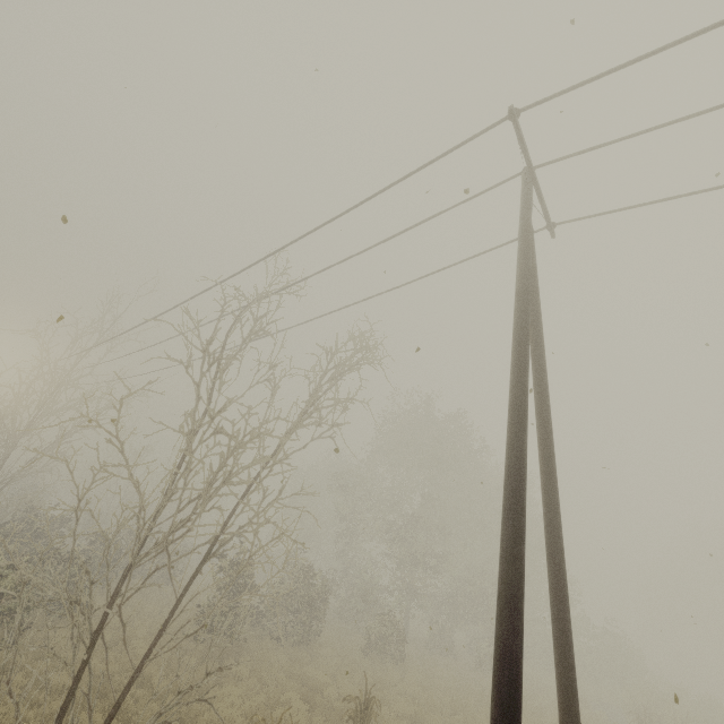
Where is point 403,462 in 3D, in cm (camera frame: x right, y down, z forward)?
(331, 803, 2903)

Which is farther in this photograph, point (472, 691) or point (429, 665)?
point (429, 665)

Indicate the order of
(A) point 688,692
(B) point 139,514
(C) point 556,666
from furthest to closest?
(A) point 688,692 > (B) point 139,514 > (C) point 556,666

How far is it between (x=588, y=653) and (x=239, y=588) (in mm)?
28234

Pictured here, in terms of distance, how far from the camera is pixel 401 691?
1508 cm

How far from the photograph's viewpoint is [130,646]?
496 inches

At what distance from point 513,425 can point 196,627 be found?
1810 centimetres

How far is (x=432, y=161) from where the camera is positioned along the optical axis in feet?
24.2

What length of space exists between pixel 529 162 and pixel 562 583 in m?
7.17

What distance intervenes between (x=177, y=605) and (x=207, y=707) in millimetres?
5338

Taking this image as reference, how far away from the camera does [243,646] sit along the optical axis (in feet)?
48.4

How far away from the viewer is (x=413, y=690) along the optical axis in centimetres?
1574

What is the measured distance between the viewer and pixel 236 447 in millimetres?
7820

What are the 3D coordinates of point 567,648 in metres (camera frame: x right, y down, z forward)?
(2.76, 3.85, 4.86)

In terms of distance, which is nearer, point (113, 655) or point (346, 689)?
point (113, 655)

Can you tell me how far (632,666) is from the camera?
27641mm

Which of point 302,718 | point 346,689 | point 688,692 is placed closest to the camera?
point 302,718

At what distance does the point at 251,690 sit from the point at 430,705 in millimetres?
7223

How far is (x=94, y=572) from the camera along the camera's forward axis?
1795 centimetres

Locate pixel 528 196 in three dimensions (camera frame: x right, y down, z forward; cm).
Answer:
(320, -318, 695)

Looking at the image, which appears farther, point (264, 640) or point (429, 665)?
point (429, 665)

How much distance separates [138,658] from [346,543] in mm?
18735
